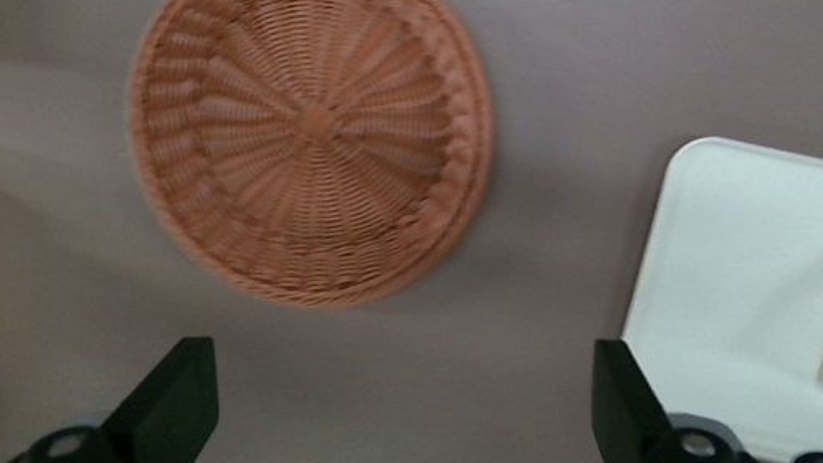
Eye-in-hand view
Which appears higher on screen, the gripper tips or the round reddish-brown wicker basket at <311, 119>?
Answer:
The round reddish-brown wicker basket at <311, 119>.
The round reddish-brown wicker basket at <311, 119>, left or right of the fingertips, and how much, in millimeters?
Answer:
108 mm left.
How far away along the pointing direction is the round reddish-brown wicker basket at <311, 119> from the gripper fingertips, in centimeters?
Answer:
~38.3 cm.
